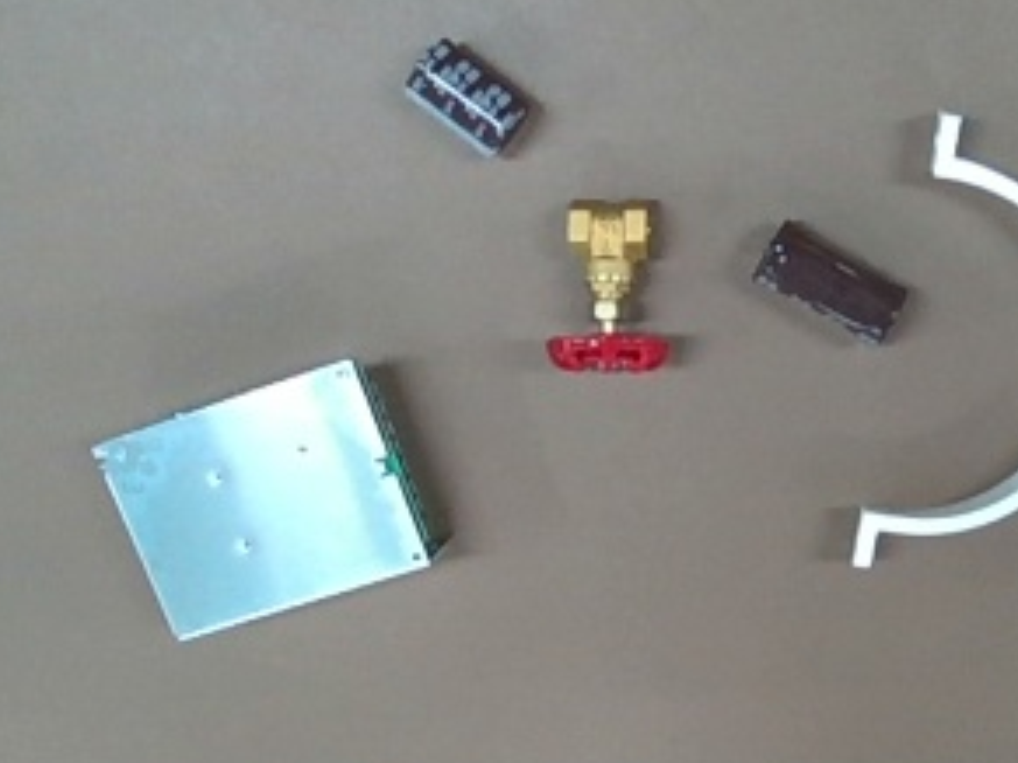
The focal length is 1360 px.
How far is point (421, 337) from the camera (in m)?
0.620
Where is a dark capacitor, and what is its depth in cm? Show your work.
Position in the image: (470, 96)
Endpoints: (422, 60), (522, 136)
Size in pixels = √((522 − 422)² + (136 − 60)²) = 126 px
Physical size ≈ 5.2 cm
Depth = focal length × physical size ÷ size in pixels = 1360 × 5.2 ÷ 126 = 56.1 cm
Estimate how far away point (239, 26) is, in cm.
59.5
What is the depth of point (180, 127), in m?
0.608
